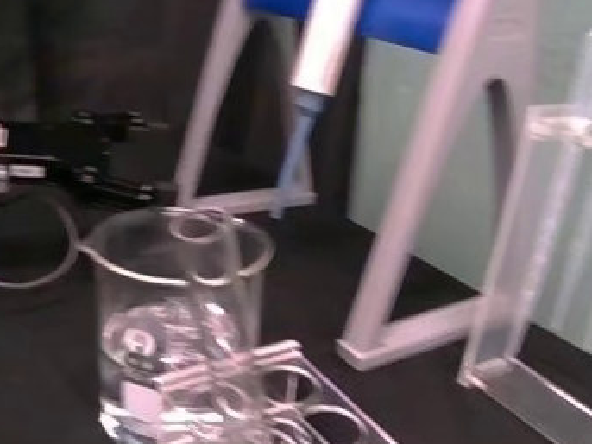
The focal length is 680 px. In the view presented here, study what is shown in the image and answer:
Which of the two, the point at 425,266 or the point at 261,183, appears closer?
the point at 425,266

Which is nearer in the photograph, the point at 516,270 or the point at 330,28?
the point at 516,270

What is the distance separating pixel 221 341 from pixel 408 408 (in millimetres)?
173

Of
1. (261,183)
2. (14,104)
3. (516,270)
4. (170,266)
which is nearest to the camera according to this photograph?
(170,266)

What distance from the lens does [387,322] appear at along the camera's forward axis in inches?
21.27

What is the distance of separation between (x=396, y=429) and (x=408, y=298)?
6.86 inches

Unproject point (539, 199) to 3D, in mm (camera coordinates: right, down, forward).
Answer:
(142, -12, 413)

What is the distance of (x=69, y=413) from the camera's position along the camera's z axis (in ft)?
1.29

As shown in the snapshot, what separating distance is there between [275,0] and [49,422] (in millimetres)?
387

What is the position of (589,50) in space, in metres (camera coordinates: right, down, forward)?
(0.155, -0.090, 0.380)

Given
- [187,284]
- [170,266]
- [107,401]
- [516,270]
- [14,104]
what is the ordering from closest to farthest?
[187,284] < [107,401] < [170,266] < [516,270] < [14,104]

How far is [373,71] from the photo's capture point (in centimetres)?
105.0

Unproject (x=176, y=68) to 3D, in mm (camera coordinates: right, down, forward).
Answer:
(-172, -220, 984)

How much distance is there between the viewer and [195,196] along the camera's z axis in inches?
29.41

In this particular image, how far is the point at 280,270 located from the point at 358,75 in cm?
51.8

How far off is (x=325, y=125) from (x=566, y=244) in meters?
0.40

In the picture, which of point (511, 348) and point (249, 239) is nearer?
point (249, 239)

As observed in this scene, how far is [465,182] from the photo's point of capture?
0.96 metres

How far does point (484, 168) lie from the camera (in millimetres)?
935

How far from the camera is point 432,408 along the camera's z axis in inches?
17.42

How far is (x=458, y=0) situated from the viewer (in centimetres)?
42.0

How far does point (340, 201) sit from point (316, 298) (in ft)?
1.87

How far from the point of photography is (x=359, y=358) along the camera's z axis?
46.5cm
